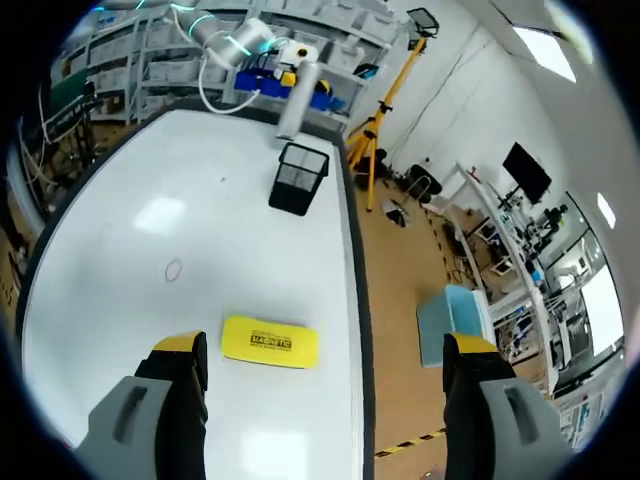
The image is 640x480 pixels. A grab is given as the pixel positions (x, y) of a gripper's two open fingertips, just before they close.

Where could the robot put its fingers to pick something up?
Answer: [[267, 374], [271, 319]]

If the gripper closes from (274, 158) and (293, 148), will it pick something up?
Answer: No

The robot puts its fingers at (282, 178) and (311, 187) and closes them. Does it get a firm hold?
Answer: No

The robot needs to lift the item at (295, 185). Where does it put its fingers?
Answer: [[275, 162], [325, 178]]

